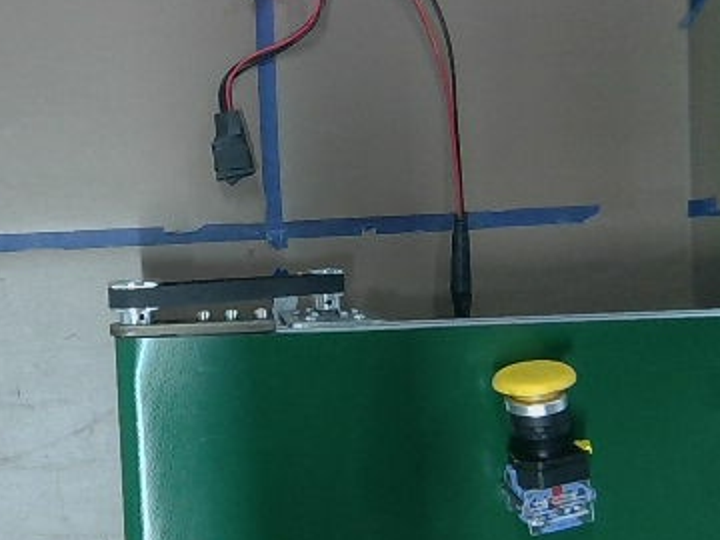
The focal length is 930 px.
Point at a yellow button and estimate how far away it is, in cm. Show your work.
Pixel: (533, 381)
Edges: (493, 382), (575, 382)
Apparent size = 575 − 493 = 82 px
True size ≈ 3.8 cm
Depth = focal length × true size ÷ apparent size = 930 × 3.8 ÷ 82 = 43.1 cm
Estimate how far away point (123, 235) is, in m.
0.520
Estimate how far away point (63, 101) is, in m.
0.510
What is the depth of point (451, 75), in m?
0.517
